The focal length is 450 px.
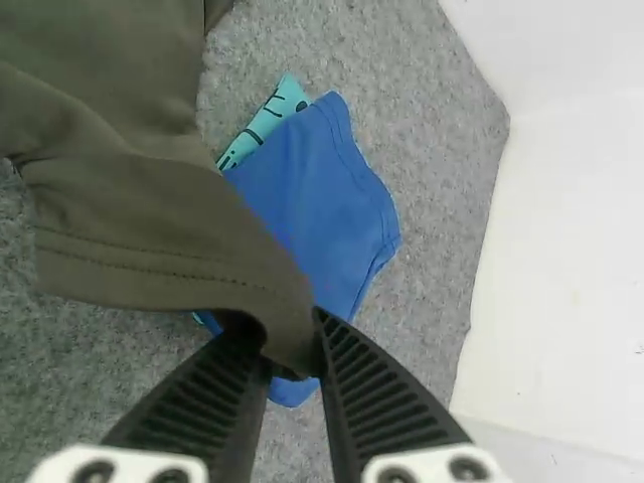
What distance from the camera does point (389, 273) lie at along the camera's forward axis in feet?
1.434

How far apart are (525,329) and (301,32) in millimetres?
384

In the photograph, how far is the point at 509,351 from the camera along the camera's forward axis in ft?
1.665

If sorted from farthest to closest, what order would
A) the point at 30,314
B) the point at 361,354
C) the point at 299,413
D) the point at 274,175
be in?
the point at 299,413 > the point at 274,175 > the point at 30,314 > the point at 361,354

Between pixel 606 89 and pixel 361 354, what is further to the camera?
pixel 606 89

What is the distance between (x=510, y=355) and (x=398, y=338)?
0.485ft

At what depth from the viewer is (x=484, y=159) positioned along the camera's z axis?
1.903 feet

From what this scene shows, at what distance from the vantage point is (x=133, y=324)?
25.9 centimetres

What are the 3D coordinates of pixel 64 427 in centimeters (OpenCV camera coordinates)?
(-13.7, 9.5, 23.3)

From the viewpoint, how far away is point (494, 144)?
0.599 meters

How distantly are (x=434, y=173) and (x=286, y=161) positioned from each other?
25.0cm

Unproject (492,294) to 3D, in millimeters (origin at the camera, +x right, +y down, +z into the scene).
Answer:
(192, 62, 544)

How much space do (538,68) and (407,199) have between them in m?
0.245

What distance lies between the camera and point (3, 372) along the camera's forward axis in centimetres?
21.4

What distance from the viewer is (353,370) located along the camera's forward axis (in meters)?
0.104

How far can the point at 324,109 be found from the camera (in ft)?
1.022

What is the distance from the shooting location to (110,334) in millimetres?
250

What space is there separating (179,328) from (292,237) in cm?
8.9

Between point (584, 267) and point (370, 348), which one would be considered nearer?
point (370, 348)

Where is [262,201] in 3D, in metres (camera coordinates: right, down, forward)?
(-0.043, -0.025, 0.278)

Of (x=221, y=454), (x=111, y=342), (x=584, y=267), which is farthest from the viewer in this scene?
(x=584, y=267)

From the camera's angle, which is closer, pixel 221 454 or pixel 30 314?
pixel 221 454

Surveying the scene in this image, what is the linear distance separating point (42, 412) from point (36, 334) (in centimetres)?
3.9
